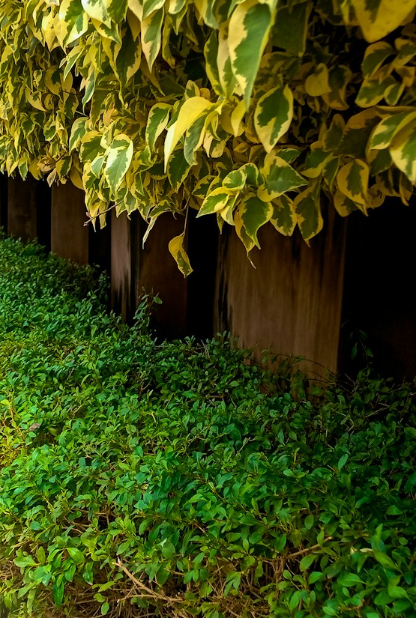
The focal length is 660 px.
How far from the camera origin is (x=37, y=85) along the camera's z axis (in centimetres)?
281

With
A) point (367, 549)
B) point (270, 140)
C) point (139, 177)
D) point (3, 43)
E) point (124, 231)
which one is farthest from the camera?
point (124, 231)

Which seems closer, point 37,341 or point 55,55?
point 55,55

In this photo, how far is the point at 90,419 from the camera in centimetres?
252

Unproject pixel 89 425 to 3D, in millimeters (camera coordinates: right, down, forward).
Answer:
(-432, 427, 2423)

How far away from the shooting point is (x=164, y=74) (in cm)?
174

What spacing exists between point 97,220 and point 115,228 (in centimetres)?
182

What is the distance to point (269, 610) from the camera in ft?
4.85

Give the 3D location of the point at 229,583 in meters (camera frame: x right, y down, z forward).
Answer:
(0.05, 0.61, 1.48)

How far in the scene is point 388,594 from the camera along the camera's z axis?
4.31 ft

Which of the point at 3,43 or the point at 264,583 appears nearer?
the point at 264,583

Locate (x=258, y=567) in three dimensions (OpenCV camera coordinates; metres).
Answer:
(0.12, 0.60, 1.53)

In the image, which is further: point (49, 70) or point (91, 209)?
point (49, 70)

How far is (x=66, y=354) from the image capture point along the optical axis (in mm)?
3349

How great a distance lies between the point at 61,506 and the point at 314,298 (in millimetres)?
1498

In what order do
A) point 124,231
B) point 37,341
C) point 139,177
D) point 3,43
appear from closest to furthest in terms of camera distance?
point 139,177, point 3,43, point 37,341, point 124,231

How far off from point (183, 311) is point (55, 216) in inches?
115

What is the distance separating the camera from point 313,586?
4.89 ft

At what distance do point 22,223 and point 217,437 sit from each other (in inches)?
268

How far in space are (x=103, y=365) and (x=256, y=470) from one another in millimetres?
1380

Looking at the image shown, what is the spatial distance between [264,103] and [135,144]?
77 cm

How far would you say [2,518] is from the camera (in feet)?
6.82

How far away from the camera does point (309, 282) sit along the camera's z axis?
2.95 m
